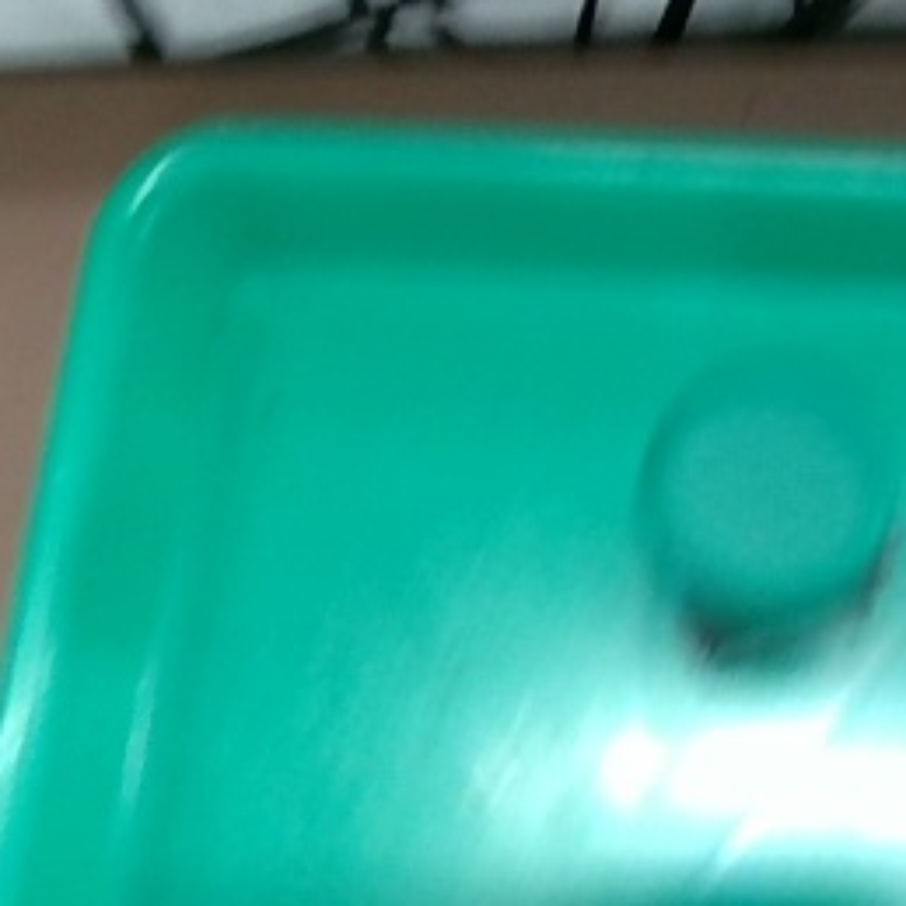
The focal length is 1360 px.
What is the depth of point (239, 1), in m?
0.33
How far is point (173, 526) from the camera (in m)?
0.30
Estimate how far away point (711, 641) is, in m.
0.27
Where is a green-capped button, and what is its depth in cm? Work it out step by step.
Pixel: (764, 515)
Endpoints: (641, 505), (893, 505)
Span in pixels = 893 - 641 = 252 px
Real span ≈ 3.9 cm
Depth = focal length × real span / span in pixels = 1360 × 3.9 / 252 = 21.0 cm
